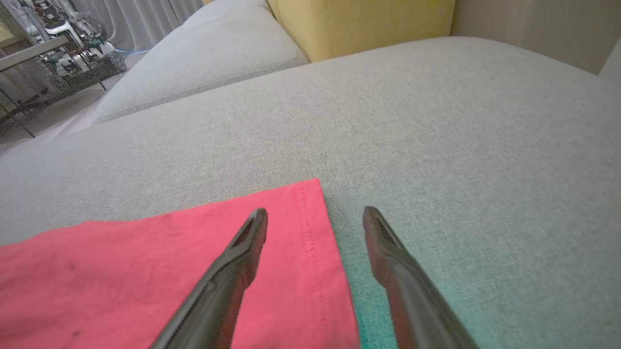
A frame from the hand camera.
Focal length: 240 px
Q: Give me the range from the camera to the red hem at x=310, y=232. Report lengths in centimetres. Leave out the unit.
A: 14.4
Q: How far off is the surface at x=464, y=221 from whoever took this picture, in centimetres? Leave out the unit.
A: 14.6
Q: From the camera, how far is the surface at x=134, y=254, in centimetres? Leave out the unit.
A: 14.9
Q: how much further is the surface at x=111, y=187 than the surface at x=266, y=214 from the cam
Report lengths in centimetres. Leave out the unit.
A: 11.3
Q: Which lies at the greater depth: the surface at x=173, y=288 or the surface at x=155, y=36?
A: surface at x=155, y=36
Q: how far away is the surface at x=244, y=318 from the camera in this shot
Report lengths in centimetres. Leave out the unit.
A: 11.7
